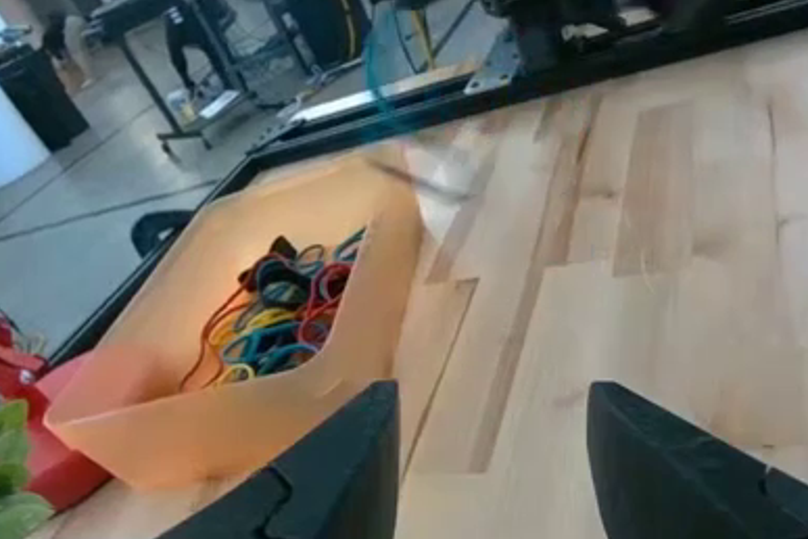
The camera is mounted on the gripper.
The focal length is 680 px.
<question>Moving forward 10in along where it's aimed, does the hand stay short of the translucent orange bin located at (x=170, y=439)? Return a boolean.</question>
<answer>False</answer>
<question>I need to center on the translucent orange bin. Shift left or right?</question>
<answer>left</answer>
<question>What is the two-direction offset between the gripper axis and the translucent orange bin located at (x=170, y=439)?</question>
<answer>Left 6.0in; down 5.5in</answer>
